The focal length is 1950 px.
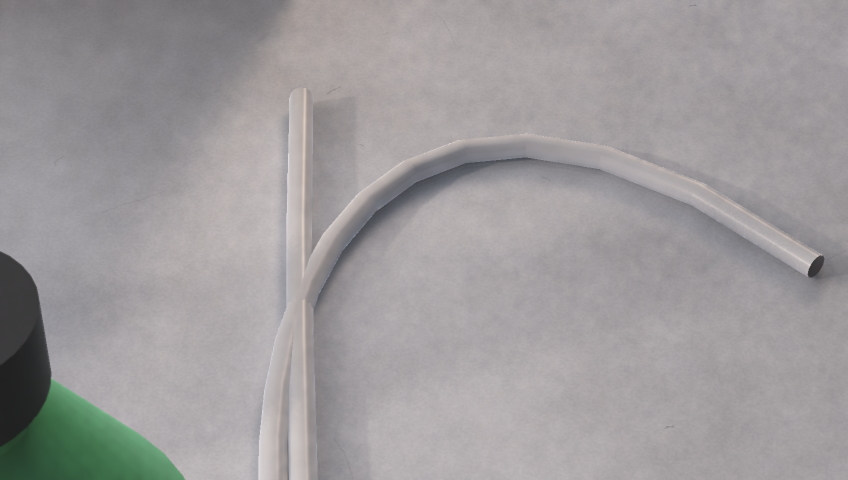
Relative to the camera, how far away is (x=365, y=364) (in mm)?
472

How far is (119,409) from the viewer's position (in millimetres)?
460

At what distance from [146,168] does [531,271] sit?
11.1 centimetres

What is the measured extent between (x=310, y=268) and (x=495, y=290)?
4.7 centimetres

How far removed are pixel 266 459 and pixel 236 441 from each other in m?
0.02

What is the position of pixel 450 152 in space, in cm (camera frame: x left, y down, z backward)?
(-0.7, -2.4, -52.6)

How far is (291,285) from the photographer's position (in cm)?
48.5

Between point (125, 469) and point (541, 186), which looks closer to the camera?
point (125, 469)

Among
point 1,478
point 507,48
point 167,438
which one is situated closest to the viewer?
point 1,478

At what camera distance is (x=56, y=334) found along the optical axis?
0.48 meters

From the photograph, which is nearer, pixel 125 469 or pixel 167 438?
pixel 125 469

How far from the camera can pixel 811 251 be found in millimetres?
495

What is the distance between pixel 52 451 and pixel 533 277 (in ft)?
0.82

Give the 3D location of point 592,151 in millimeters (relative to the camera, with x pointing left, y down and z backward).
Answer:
(-46, -24, -527)

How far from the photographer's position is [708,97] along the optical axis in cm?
55.7

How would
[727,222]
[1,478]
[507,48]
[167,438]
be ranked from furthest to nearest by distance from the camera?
1. [507,48]
2. [727,222]
3. [167,438]
4. [1,478]

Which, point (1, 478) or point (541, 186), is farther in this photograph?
point (541, 186)

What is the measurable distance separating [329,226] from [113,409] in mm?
79

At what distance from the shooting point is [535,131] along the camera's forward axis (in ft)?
1.78

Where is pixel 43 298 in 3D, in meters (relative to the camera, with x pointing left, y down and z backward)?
(0.096, 0.015, -0.490)

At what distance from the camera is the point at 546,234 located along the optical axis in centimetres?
51.0

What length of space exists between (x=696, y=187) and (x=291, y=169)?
0.11 metres

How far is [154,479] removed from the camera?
0.28 meters
